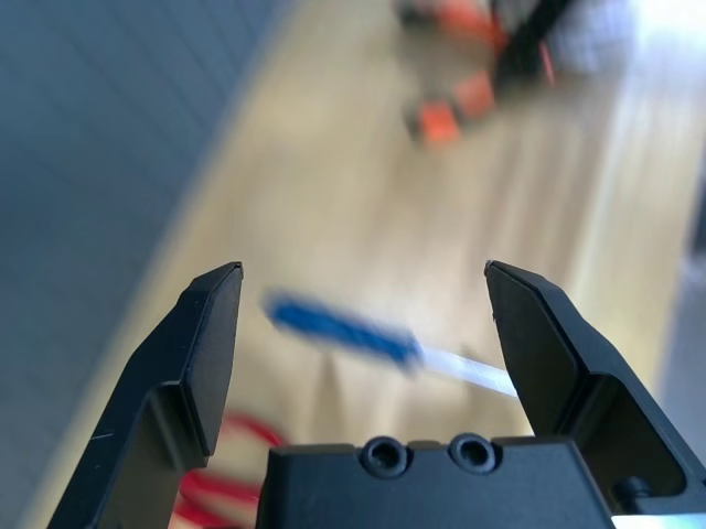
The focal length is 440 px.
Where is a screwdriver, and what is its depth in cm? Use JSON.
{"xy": [343, 326], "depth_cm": 25.6}
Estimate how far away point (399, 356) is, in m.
0.244
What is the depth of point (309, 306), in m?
0.263
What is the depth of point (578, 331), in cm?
9.1
